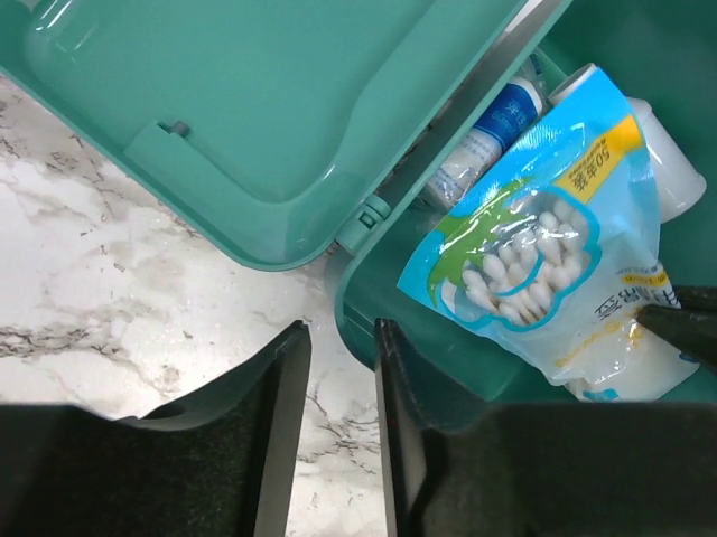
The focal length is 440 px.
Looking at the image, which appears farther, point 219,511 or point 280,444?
point 280,444

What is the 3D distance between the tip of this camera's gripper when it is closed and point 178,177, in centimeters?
8.4

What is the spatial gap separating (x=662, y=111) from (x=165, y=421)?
286 millimetres

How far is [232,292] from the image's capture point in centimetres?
25.7

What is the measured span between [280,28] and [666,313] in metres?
0.180

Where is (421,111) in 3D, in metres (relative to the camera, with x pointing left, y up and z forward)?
(-0.020, 0.055, 0.147)

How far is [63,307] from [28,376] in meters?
0.044

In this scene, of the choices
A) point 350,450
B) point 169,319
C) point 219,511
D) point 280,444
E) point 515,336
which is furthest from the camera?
point 350,450

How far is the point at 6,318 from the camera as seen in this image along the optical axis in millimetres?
239

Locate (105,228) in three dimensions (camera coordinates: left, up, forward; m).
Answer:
(0.143, 0.026, 0.243)

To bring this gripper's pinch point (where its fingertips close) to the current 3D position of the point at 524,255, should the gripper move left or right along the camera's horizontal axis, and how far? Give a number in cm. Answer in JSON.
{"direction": "right", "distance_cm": 6.0}

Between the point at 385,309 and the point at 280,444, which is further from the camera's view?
the point at 385,309

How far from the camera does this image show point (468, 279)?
14.5cm

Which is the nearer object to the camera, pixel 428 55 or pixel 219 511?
pixel 219 511

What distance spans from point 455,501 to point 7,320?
0.283 meters

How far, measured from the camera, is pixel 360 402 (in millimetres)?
274

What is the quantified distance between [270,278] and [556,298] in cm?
16.2

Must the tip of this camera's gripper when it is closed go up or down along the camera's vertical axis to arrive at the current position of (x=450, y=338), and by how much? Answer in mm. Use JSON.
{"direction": "down", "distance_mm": 21}

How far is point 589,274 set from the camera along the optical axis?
0.493 feet

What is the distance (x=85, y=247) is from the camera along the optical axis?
243mm

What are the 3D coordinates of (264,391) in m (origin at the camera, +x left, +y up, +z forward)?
(0.019, -0.023, 0.086)

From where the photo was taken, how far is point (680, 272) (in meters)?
0.240

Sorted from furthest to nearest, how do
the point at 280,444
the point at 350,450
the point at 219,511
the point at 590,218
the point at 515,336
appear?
the point at 350,450
the point at 515,336
the point at 590,218
the point at 280,444
the point at 219,511

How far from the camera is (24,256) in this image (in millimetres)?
238

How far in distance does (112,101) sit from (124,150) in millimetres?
21

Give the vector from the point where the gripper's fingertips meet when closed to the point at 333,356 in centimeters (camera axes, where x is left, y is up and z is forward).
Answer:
(1.1, -3.2, 12.0)

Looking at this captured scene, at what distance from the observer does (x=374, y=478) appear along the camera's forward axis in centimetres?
28.0
